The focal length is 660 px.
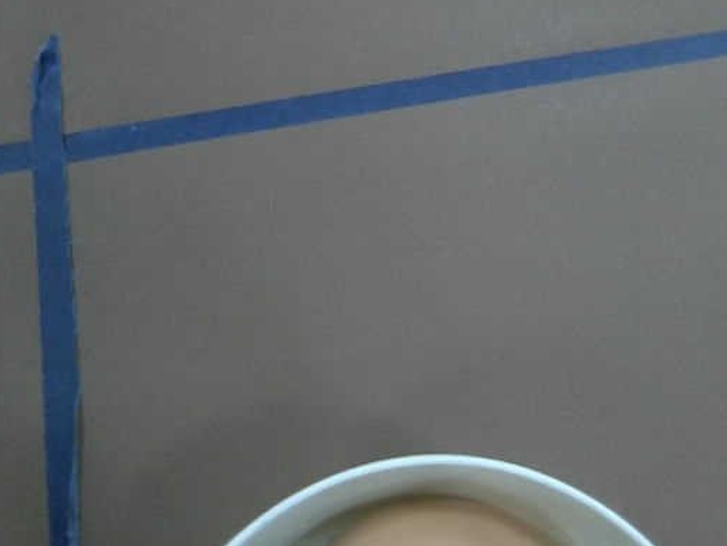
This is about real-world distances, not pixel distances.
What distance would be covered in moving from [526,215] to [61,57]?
0.518 feet

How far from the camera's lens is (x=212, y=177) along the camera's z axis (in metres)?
0.20

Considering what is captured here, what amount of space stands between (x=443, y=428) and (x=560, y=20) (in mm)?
144

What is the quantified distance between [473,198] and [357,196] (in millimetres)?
36

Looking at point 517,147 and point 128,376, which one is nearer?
point 128,376

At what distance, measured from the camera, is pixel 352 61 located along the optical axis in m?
0.22

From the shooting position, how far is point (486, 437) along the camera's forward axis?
183 millimetres

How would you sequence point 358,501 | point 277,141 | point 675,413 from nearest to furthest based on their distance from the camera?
point 358,501 → point 675,413 → point 277,141

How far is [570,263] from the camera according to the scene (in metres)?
0.20

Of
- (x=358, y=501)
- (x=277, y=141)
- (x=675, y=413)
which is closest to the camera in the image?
(x=358, y=501)

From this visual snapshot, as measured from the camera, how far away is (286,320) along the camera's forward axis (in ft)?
0.63

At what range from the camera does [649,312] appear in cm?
19.4

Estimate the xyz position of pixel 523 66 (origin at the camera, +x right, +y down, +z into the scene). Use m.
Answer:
(0.054, -0.069, 0.219)

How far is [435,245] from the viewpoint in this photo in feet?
0.65

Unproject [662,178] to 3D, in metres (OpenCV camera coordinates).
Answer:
(0.096, -0.030, 0.207)

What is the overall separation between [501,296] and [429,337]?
0.99 inches

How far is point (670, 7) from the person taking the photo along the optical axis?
0.746 feet

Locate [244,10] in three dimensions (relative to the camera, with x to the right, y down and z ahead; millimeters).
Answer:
(-40, -89, 224)

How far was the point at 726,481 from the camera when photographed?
0.589 ft

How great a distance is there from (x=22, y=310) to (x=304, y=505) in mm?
100

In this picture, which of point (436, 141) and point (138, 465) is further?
point (436, 141)

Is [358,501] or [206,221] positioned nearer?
[358,501]

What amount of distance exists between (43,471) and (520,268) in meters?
0.14
